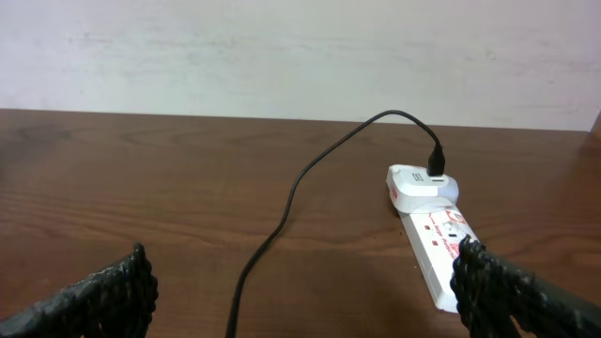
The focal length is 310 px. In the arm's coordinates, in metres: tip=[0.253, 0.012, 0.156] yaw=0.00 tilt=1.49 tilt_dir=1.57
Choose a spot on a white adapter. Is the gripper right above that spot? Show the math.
White adapter: pixel (424, 195)
Spot straight below the gripper: below the image
Offset right in the image ~ 0.136 m
Offset up in the image ~ 0.204 m
Image right, in the arm's axes = (cos(yaw), sin(yaw)) = (cos(0.00), sin(0.00)) = (1.000, 0.000)
Image up, in the arm's axes = (-sin(yaw), cos(yaw)) = (0.000, 1.000)
Move = offset right * image right + offset up * image up = 0.136 * (1.000, 0.000) + 0.204 * (0.000, 1.000) = (0.136, 0.204) m
New position = tip + move = (0.253, 0.012) + (0.136, 0.204) = (0.389, 0.216) m
Length of the move = sqrt(0.136**2 + 0.204**2) = 0.245 m
Lined up (within 0.02 m)? 0.245 >= 0.02, so no
